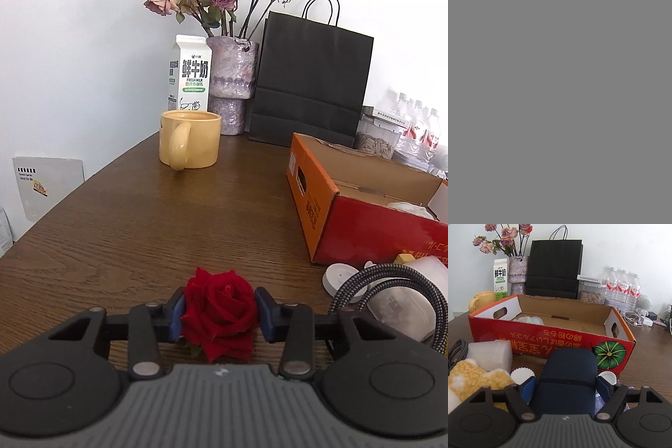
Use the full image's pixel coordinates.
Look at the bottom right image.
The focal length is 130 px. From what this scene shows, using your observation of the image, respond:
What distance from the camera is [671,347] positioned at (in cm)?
33.8

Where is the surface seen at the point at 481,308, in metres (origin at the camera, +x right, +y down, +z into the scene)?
(-0.189, -0.069, 0.262)

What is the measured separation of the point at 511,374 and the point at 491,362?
1.39 inches

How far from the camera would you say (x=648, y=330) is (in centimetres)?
44.6

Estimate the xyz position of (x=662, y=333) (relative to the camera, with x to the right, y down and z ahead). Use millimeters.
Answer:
(452, -22, 438)

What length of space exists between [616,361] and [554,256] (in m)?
0.54

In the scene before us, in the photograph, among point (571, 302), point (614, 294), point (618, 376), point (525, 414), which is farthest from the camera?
point (614, 294)

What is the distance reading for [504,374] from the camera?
0.12 m

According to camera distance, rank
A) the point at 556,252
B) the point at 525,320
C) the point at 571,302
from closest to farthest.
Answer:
1. the point at 525,320
2. the point at 571,302
3. the point at 556,252

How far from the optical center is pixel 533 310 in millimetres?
435

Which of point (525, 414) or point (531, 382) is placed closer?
point (525, 414)

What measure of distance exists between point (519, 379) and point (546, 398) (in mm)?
71

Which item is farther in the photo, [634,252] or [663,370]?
[634,252]

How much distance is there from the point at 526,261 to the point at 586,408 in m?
0.67

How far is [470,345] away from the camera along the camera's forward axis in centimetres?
18.6

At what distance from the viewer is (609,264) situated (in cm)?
56.1

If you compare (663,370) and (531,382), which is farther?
(663,370)

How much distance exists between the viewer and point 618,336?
25.5 centimetres

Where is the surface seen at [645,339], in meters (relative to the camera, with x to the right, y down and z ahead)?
(0.288, 0.004, 0.363)

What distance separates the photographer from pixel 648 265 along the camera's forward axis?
0.49m

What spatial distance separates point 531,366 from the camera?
215 mm

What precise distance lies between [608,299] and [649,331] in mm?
238
